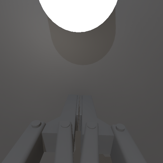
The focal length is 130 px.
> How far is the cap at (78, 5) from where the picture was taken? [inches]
approximately 3.0 in
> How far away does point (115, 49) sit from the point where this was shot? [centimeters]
approximately 9.8 cm
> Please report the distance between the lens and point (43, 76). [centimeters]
approximately 10.6 cm
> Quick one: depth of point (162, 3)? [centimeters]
approximately 8.7 cm
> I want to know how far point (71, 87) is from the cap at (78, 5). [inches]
approximately 2.4 in
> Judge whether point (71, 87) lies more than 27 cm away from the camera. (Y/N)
N
